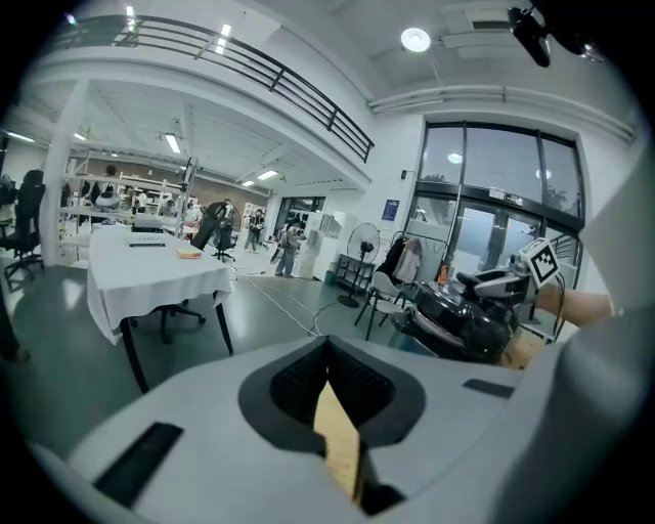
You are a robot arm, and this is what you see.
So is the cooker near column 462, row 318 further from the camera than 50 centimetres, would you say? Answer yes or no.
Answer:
No.
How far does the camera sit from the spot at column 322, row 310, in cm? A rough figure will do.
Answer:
~218 centimetres.
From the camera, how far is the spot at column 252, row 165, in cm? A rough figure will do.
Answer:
~391 centimetres.
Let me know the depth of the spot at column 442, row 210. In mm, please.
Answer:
~2541 millimetres.
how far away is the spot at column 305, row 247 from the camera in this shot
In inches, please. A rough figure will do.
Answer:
~163 inches.
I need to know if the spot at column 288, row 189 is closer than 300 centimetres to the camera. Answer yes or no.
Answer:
No.
